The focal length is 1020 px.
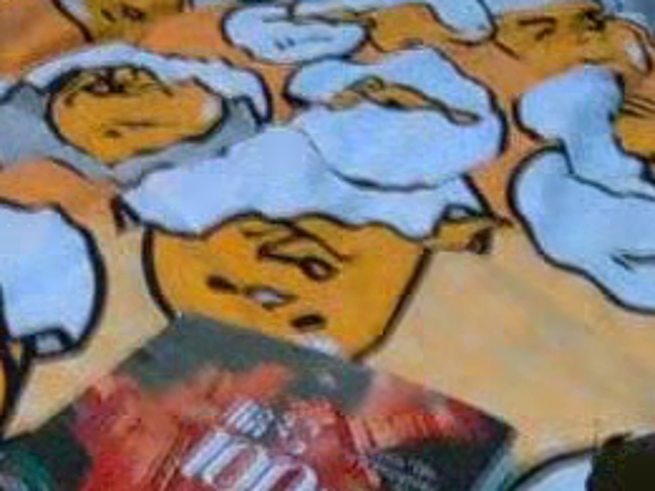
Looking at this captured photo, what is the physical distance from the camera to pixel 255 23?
2.498 ft

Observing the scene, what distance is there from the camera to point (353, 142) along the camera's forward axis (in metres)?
0.576

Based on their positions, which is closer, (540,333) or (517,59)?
(540,333)

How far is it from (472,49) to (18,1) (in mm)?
308

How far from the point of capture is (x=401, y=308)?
43.1 centimetres

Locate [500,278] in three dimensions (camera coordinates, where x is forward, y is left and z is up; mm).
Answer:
(462, -73, -15)

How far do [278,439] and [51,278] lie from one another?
138mm

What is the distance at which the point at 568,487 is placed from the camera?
1.112 feet

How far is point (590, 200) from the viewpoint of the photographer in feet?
1.788

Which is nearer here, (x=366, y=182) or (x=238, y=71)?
(x=366, y=182)

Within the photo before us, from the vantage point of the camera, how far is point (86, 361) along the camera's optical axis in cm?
37.8

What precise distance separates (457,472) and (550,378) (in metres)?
0.083

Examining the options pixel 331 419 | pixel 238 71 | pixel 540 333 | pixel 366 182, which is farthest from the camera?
pixel 238 71

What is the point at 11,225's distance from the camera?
0.454m

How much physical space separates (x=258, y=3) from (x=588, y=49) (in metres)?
0.239

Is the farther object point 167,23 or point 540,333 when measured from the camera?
point 167,23

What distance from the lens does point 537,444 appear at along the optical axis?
14.06 inches

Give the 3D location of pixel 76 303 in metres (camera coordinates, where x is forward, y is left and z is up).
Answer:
(0.408, 0.101, -0.023)

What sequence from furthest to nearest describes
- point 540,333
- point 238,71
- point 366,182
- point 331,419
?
point 238,71 > point 366,182 > point 540,333 > point 331,419

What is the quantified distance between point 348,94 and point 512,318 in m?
0.251

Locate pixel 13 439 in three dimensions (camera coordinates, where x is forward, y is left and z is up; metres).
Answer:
(0.340, 0.108, -0.066)

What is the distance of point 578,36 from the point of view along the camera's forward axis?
79.7cm

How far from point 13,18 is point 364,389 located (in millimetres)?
426
